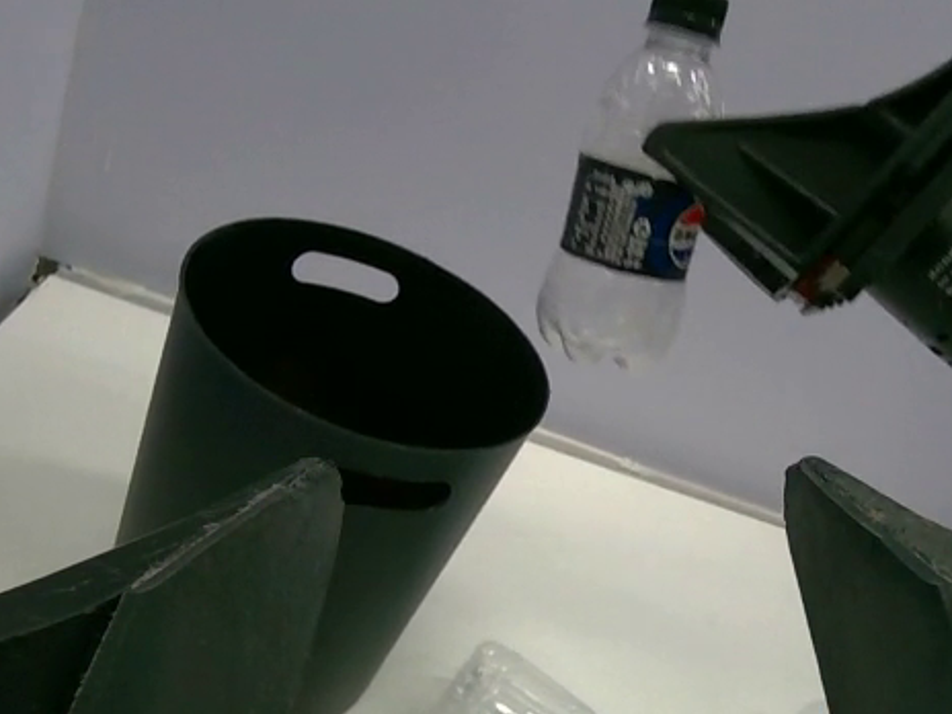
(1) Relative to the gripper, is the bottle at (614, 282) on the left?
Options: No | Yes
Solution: No
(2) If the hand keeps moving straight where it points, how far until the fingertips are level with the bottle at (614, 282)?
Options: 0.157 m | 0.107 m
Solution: 0.157 m
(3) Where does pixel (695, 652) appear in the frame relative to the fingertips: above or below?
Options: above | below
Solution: below
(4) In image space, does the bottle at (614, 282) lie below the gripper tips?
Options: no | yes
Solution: no
